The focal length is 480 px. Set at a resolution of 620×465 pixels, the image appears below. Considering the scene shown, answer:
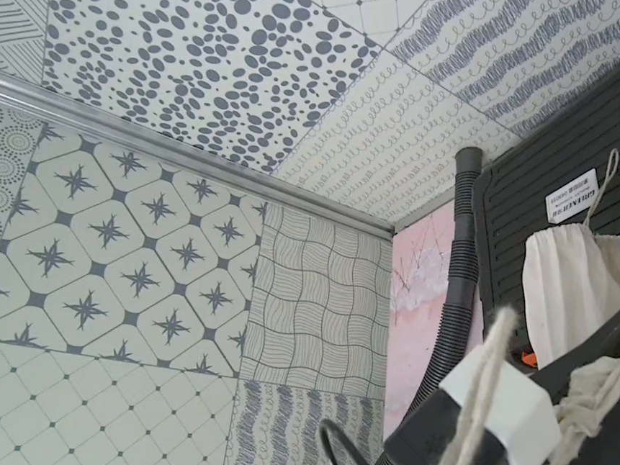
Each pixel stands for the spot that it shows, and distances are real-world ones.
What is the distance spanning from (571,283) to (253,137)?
0.59m

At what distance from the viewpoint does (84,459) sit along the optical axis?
71.9 centimetres

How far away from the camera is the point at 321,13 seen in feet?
2.02

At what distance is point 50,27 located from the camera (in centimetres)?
73.2

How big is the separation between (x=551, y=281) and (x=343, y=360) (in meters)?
0.57

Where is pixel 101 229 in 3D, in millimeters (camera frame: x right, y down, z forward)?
(-293, 1, 835)

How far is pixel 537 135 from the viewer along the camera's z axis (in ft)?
1.91

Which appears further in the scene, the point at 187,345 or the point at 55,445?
the point at 187,345

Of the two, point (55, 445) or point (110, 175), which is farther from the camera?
point (110, 175)

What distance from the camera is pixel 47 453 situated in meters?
0.71

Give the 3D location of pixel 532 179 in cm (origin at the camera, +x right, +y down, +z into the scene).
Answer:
(28.1, -6.5, 57.1)

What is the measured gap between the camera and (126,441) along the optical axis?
2.447 feet

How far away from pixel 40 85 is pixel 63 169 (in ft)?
0.37

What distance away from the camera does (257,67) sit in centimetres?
72.0

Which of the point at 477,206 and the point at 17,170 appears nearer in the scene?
the point at 477,206

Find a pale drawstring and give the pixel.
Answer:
[483, 398]

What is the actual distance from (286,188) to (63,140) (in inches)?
13.35

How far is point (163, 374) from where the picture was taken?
796 mm
